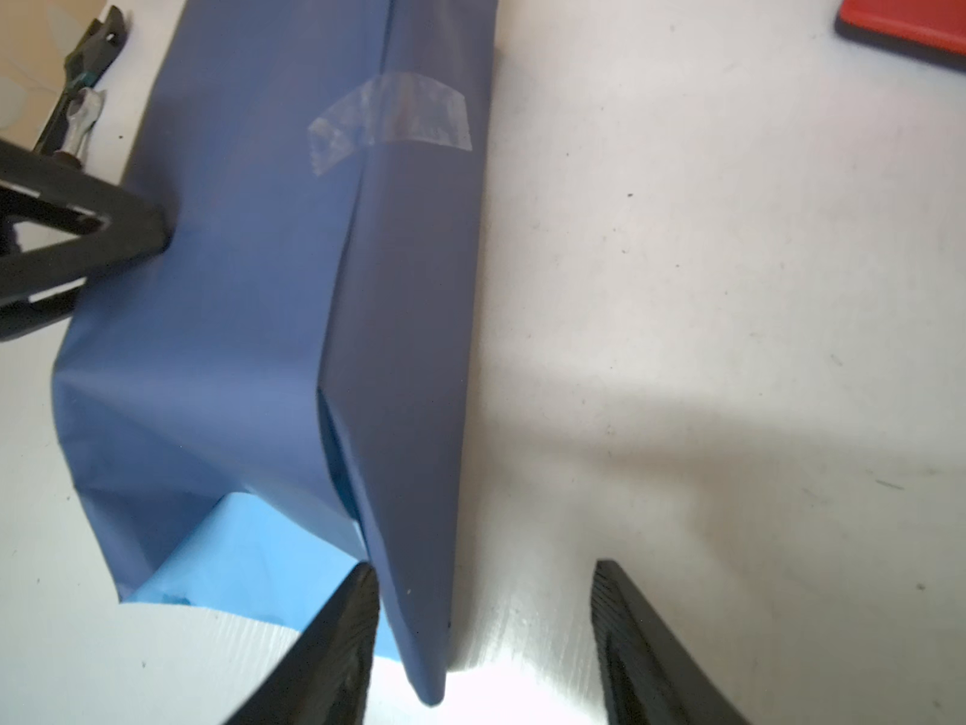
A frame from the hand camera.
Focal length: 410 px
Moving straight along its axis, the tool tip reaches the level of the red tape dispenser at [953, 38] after 84 millimetres.
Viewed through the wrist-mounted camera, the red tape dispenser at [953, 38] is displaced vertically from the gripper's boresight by 112 millimetres up.
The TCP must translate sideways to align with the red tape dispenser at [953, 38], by 141 millimetres to the right.
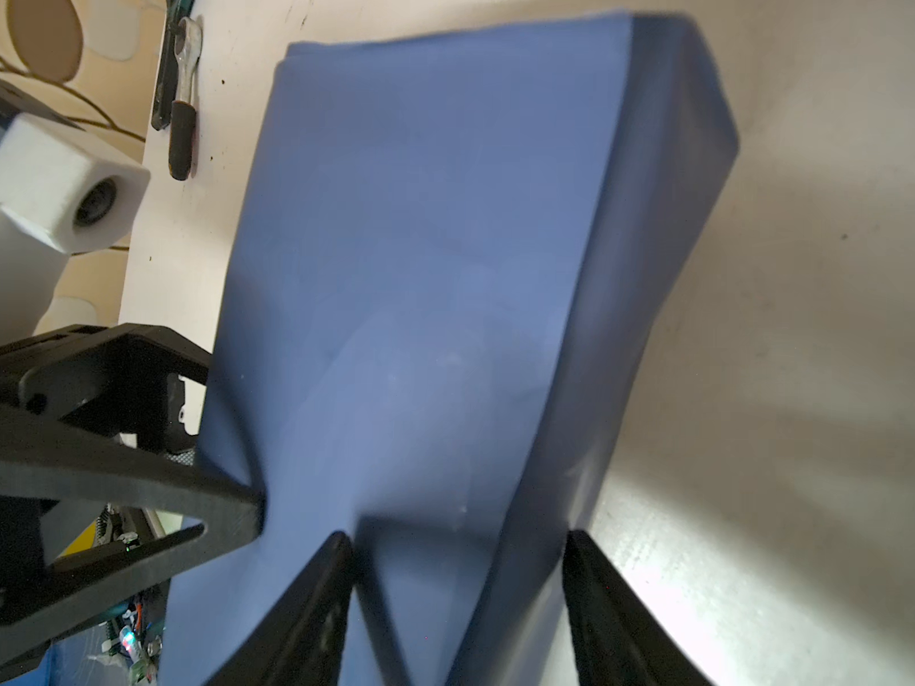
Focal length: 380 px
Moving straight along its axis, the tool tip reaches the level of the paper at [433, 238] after 18 millimetres.
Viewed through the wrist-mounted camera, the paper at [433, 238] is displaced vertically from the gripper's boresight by 68 millimetres up.
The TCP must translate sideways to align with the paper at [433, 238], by 4 millimetres to the left.
